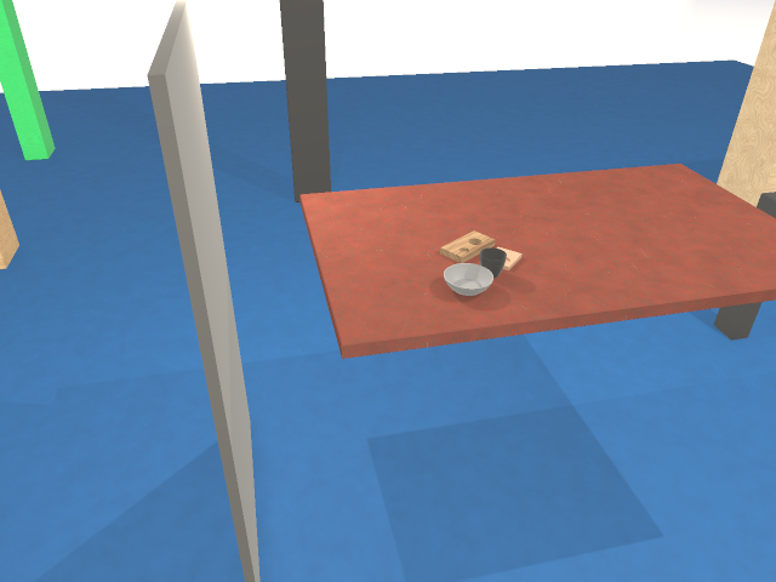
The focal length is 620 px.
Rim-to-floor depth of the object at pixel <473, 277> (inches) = 1.0 in
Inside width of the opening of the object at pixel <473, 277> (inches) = 3.5 in
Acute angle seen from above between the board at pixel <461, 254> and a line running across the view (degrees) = 45 deg
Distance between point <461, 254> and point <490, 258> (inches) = 2.5 in
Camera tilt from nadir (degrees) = 57 deg
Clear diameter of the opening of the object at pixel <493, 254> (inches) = 1.9 in
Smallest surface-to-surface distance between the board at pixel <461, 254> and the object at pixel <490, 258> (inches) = 1.7 in
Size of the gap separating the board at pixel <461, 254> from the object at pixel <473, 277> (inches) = 1.9 in
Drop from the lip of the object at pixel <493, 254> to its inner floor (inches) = 1.6 in
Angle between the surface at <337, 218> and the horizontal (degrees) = 0 deg
